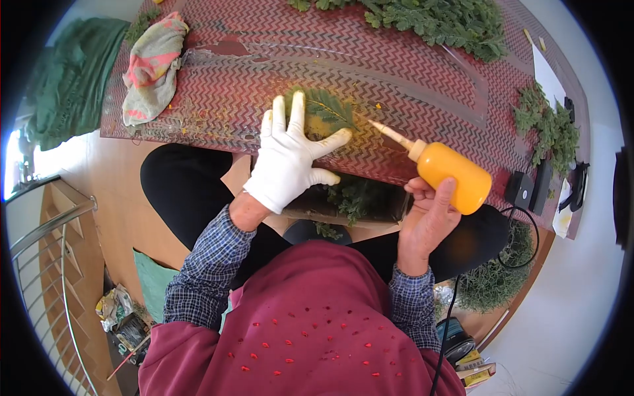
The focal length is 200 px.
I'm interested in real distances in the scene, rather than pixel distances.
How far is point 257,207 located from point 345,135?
0.513 ft

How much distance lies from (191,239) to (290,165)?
24.1cm

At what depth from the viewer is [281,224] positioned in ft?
2.611

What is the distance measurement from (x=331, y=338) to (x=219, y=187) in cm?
32.8

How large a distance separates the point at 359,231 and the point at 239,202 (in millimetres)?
626

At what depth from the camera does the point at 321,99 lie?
29.5cm

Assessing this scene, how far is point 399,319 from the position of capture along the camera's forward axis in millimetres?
307

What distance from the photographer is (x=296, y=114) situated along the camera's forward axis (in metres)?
0.271

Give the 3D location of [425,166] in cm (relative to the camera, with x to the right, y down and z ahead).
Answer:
(13.3, -4.0, 22.8)

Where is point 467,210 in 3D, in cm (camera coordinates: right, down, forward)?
(18.5, 1.5, 20.5)

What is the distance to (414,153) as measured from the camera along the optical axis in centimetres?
23.7

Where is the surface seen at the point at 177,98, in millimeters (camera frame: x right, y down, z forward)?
(-286, -203, 301)

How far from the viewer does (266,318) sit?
217 mm

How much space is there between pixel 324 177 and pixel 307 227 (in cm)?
52.0

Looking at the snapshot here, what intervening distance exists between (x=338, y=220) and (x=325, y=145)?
0.319 m

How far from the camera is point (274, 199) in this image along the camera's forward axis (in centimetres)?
24.8

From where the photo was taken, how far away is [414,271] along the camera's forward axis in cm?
26.2

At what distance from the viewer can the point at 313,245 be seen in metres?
0.376
